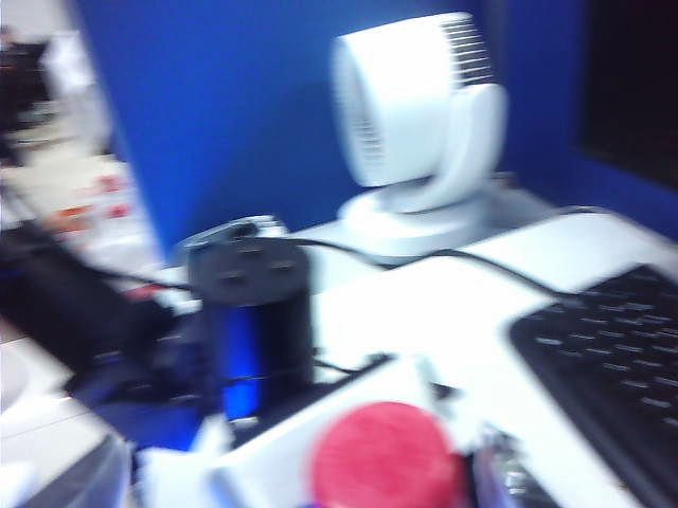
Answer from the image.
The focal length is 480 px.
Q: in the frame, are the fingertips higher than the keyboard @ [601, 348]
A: No.
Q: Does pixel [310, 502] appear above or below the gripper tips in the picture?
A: Pixel [310, 502] appears below the gripper tips in the picture.
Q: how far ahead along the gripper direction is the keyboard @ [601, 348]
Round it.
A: 0.23 m forward.
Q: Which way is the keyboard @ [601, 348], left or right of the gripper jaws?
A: The answer is right.
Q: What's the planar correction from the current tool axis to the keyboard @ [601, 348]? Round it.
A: Move 0.21 m right and 0.18 m down.
